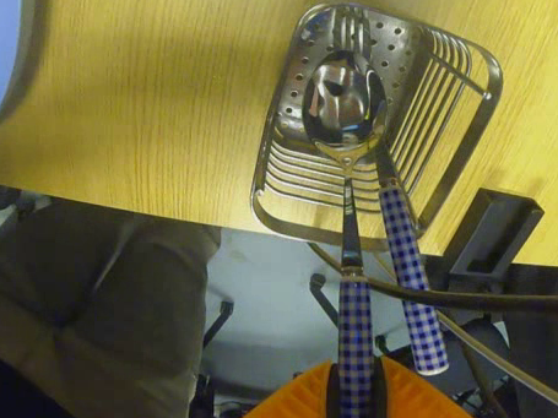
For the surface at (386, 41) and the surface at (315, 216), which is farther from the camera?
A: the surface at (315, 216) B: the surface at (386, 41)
A
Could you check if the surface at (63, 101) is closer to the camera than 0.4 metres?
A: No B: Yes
B
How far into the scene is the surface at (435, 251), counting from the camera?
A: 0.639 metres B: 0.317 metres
B
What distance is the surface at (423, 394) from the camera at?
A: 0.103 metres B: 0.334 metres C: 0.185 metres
A
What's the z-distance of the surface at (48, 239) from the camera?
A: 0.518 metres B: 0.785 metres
A
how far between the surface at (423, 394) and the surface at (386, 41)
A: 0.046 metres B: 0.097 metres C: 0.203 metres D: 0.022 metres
C
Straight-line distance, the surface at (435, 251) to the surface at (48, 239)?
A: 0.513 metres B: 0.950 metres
A
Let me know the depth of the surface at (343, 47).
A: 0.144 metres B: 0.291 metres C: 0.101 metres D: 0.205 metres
D
